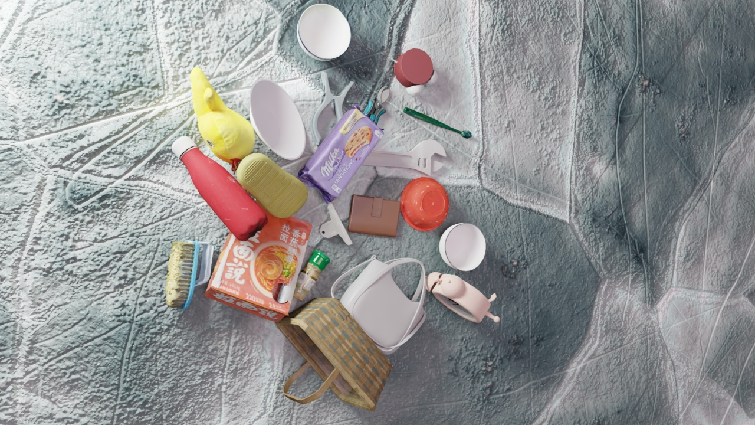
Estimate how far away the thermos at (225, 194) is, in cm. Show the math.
Opposite edges: (175, 140), (257, 231)
Real size across the line of sight ≈ 24.1 cm
Size in pixels = √((257 − 175)² + (231 − 140)²) = 122 px
Focal length ≈ 540 px
Depth = focal length × real size ÷ size in pixels = 540 × 24.1 ÷ 122 = 106.7 cm
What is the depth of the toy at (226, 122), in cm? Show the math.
Opposite edges: (189, 80), (253, 149)
Real size across the line of sight ≈ 18.3 cm
Size in pixels = √((253 − 189)² + (149 − 80)²) = 94 px
Depth = focal length × real size ÷ size in pixels = 540 × 18.3 ÷ 94 = 105.1 cm
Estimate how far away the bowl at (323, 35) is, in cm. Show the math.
Opposite edges: (323, 3), (323, 61)
Real size across the line of sight ≈ 12.5 cm
Size in pixels = 61 − 3 = 58 px
Depth = focal length × real size ÷ size in pixels = 540 × 12.5 ÷ 58 = 116.4 cm
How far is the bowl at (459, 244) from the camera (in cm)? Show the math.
Opposite edges: (462, 223), (462, 271)
Real size across the line of sight ≈ 11.5 cm
Size in pixels = 271 − 223 = 48 px
Depth = focal length × real size ÷ size in pixels = 540 × 11.5 ÷ 48 = 129.4 cm
